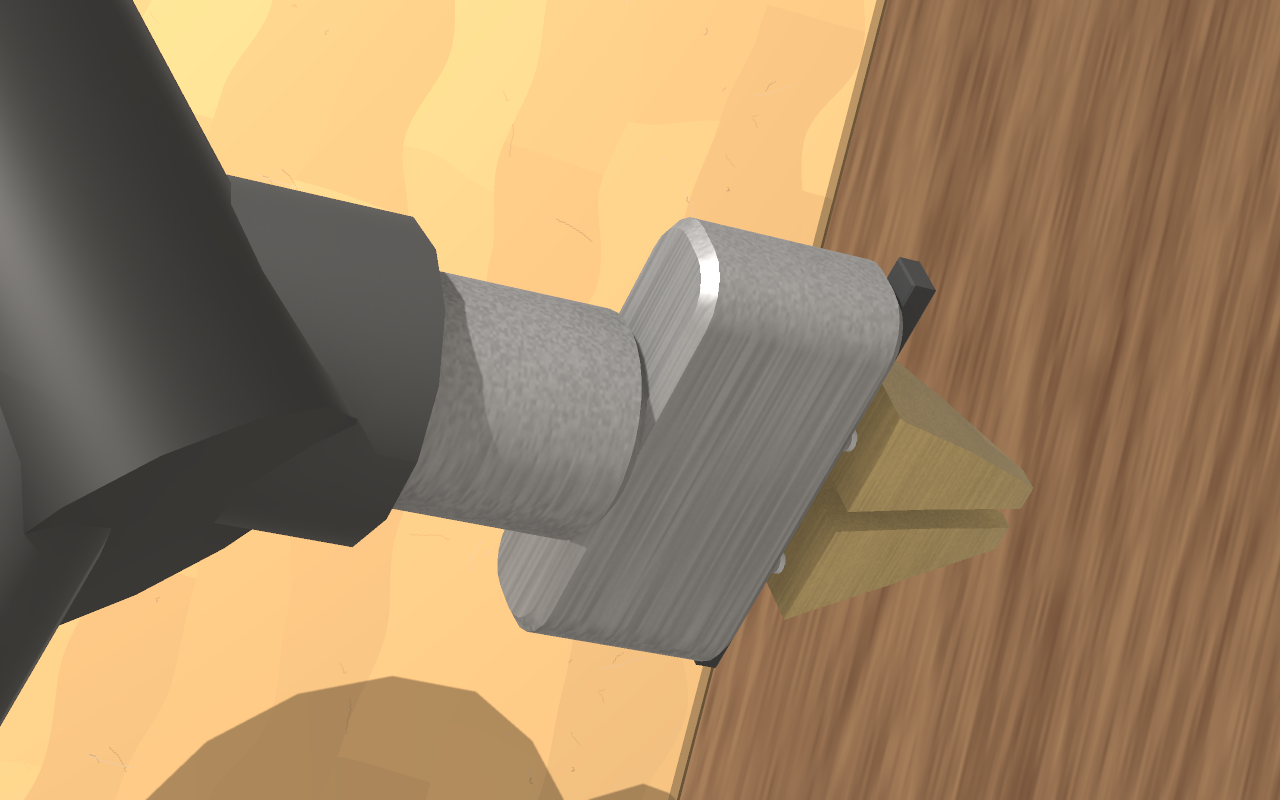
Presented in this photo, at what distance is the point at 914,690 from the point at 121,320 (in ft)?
3.768

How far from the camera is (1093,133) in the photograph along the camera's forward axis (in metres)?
1.815

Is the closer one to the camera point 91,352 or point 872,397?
point 91,352

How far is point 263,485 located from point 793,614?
0.138 metres

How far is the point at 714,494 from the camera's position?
0.734m

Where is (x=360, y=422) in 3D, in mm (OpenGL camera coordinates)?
(-53, -4, -675)

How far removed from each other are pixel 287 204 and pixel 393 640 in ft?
0.672

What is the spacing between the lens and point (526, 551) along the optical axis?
75.1 centimetres

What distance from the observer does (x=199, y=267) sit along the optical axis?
64.7 cm

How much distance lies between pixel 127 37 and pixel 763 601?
111.5cm

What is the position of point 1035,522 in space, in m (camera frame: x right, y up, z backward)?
(0.197, -0.061, -1.768)

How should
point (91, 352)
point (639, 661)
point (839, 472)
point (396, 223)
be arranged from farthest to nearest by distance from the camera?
point (639, 661) > point (839, 472) > point (396, 223) > point (91, 352)

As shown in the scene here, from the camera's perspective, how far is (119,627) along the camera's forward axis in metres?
0.865

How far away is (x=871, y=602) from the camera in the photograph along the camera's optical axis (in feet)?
5.771

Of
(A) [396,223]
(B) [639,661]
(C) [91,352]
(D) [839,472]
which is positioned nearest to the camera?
(C) [91,352]

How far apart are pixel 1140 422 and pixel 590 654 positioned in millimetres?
955

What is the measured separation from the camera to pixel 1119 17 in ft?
6.003

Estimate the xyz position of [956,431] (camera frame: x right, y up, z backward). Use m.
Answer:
(0.067, -0.007, -0.758)

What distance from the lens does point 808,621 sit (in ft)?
5.764

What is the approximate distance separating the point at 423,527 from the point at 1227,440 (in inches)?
38.22

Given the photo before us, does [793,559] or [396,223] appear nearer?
[396,223]

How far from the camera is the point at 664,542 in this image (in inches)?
29.06
